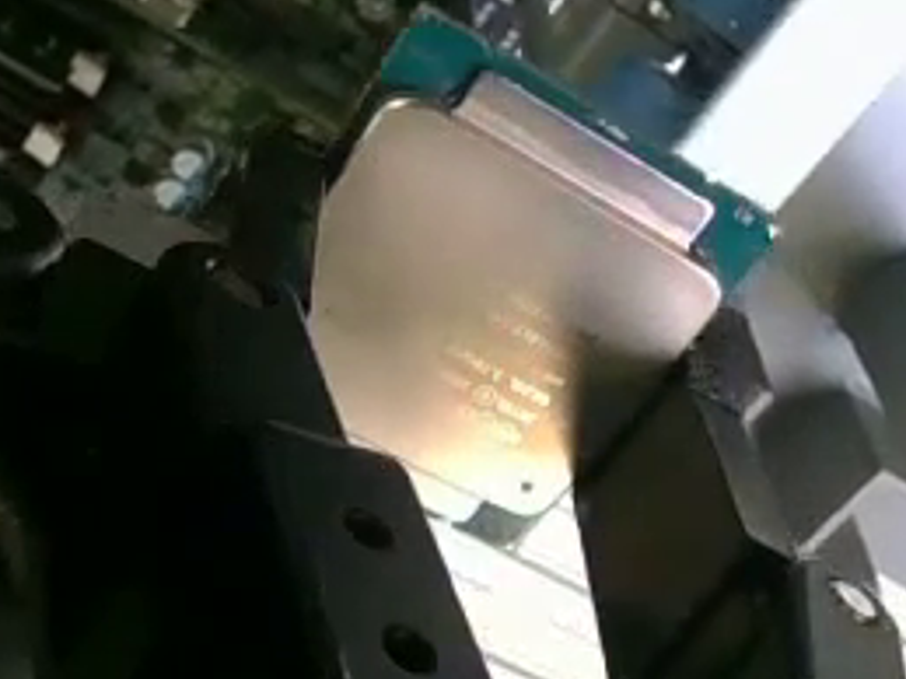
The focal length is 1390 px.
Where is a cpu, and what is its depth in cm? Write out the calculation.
Position in the image: (501, 313)
Opposite edges: (337, 151), (643, 390)
Span in pixels = √((643 − 337)² + (390 − 151)²) = 388 px
True span ≈ 4.2 cm
Distance from the camera = focal length × true span ÷ span in pixels = 1390 × 4.2 ÷ 388 = 15.0 cm
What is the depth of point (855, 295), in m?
0.38
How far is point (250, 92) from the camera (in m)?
0.33
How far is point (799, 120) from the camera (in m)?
0.17
